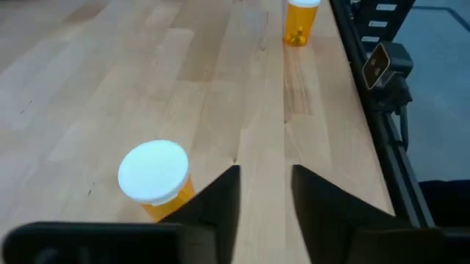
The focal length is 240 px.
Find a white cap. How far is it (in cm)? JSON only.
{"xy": [153, 174], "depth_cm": 14.9}
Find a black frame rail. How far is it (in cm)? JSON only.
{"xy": [371, 110], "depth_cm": 28.0}
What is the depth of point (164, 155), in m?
0.159
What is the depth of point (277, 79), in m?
0.316
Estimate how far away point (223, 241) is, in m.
0.069
